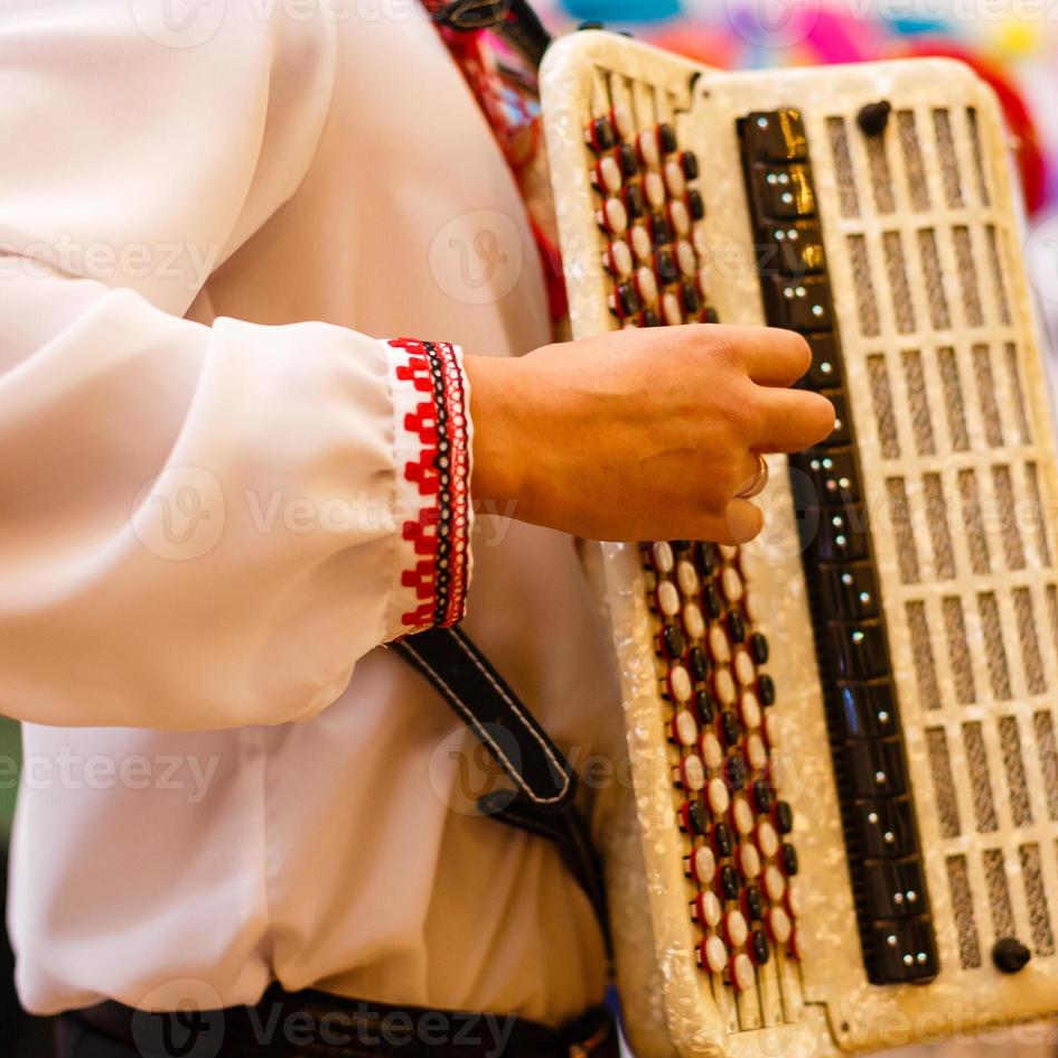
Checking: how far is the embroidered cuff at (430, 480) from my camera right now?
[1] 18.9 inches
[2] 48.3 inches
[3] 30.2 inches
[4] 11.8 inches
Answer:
[3] 30.2 inches
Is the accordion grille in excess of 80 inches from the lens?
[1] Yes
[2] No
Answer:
[2] No
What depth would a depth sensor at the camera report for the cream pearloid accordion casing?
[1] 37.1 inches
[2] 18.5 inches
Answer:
[1] 37.1 inches
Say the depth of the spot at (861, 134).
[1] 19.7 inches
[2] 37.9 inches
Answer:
[2] 37.9 inches
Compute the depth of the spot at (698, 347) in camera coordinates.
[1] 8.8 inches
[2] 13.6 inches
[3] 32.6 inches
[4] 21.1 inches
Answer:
[3] 32.6 inches
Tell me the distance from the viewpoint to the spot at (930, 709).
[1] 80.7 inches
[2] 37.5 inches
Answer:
[2] 37.5 inches
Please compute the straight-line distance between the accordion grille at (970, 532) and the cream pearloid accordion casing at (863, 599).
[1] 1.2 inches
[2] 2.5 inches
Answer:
[2] 2.5 inches
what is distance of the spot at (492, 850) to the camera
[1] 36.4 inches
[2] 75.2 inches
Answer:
[1] 36.4 inches
